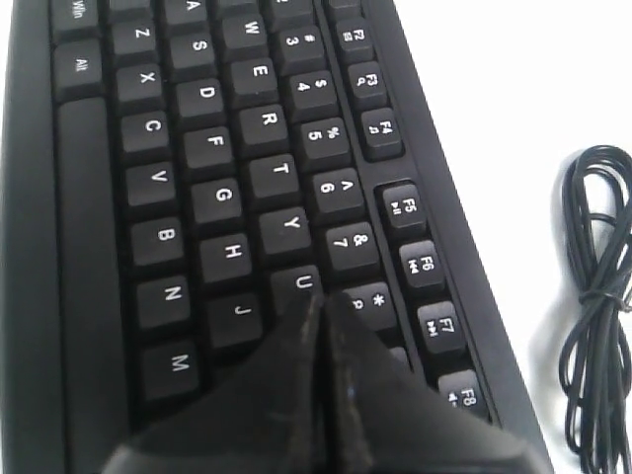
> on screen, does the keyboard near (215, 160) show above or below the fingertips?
Above
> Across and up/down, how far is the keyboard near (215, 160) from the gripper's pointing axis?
Left: 3.3 cm; up: 3.6 cm
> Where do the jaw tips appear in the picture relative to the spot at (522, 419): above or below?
Above
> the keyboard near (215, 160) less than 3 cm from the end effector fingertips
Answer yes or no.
No
